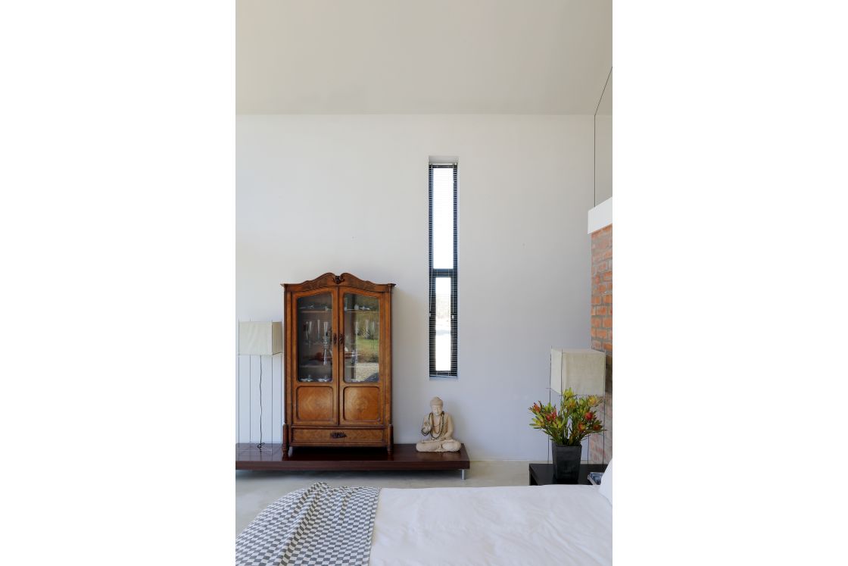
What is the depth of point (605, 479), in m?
2.578
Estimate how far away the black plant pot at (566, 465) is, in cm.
313.1
